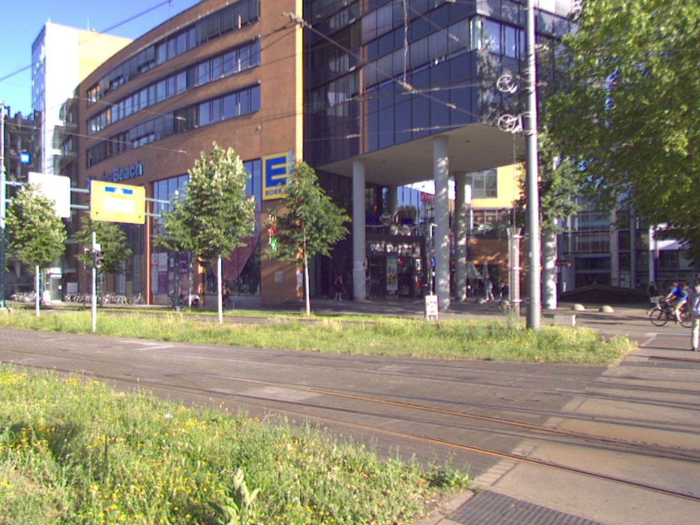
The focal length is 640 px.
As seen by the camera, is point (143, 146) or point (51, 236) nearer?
point (51, 236)

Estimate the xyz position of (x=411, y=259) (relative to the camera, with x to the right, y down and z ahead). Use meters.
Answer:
(4.54, -0.23, 49.58)

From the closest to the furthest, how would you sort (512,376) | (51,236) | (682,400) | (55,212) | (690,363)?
1. (682,400)
2. (512,376)
3. (690,363)
4. (51,236)
5. (55,212)

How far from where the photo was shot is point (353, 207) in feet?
143

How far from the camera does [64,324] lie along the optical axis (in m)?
22.3

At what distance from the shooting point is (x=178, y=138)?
50.9m

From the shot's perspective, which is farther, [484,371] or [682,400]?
[484,371]

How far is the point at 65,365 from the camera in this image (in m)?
13.1

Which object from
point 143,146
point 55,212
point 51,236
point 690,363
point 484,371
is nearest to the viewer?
point 484,371

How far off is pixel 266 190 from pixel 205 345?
88.4 feet

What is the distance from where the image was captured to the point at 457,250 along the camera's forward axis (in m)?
49.4

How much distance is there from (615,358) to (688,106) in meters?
15.6

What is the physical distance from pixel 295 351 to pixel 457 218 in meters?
34.6

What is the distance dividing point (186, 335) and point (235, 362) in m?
6.44

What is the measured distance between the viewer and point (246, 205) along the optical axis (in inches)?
877

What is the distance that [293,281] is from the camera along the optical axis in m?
42.9

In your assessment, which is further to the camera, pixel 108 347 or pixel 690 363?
pixel 108 347

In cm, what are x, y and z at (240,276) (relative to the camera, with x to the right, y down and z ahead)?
(-801, 97, 4645)

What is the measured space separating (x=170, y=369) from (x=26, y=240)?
18.6 m

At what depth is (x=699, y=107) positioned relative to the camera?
25.7 m

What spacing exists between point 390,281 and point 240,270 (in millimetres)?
11042

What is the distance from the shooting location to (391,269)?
48263mm

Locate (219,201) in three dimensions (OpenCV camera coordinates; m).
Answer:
(-4.66, -2.12, 22.64)
